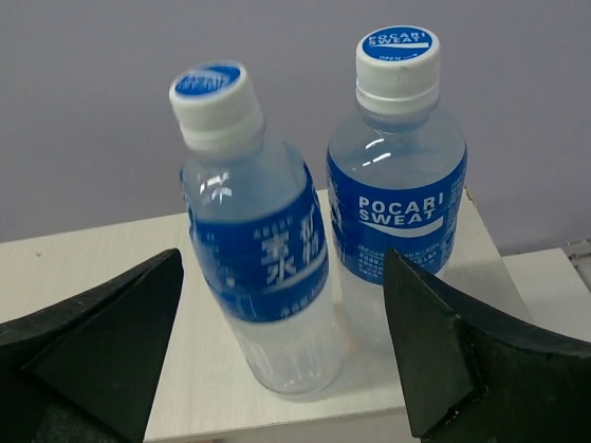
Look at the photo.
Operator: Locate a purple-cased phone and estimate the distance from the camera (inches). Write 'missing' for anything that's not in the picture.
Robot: missing
Operator: What's the spatial distance between the spot at <522, 328> and the spot at <431, 438>?
Robot: About 1.4 inches.
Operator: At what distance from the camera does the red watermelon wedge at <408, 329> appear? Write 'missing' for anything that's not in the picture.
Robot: missing
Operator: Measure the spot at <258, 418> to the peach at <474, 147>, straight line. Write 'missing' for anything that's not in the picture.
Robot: missing
